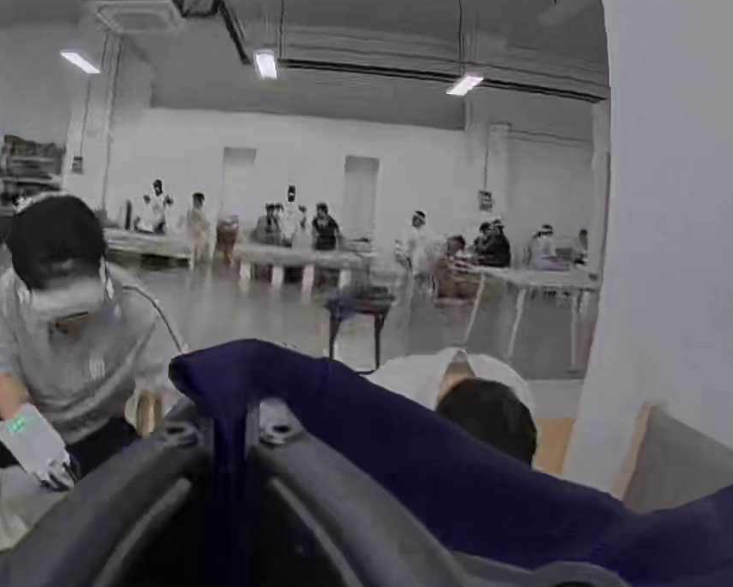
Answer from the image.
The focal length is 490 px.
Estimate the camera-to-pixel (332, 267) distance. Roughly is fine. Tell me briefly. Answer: 798 cm or so.
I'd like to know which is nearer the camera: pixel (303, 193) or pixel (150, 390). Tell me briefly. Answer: Pixel (150, 390), I think.
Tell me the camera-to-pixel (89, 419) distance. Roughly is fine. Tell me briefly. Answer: The camera is 112 cm from pixel (89, 419).
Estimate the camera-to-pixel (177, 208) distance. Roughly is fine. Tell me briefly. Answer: Close to 870 cm.
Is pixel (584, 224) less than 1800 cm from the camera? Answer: yes
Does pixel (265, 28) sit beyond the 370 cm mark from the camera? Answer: yes
